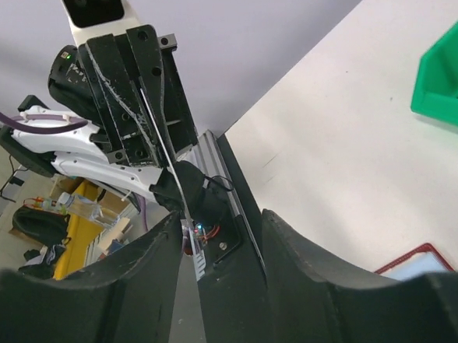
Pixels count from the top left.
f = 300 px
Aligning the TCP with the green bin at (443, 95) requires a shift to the right.
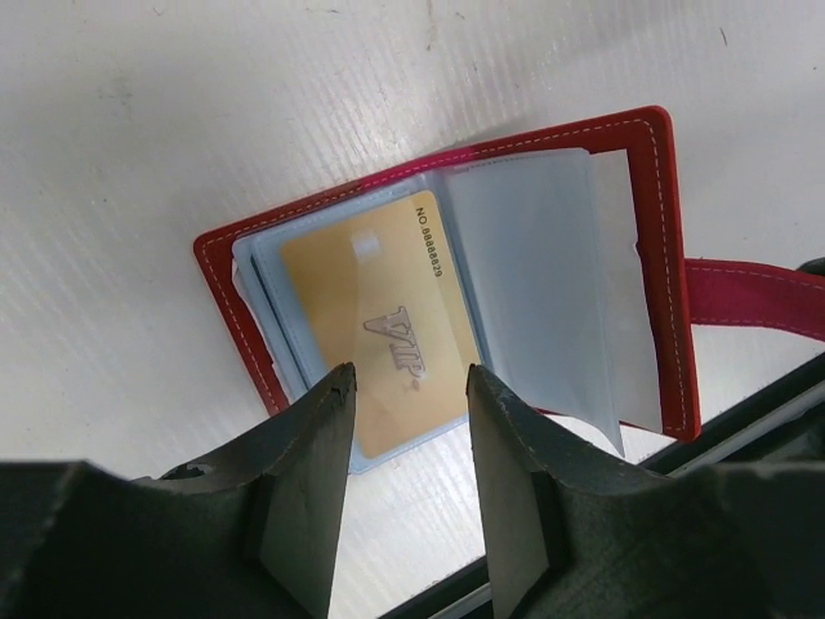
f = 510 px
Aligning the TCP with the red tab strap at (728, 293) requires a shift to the right.
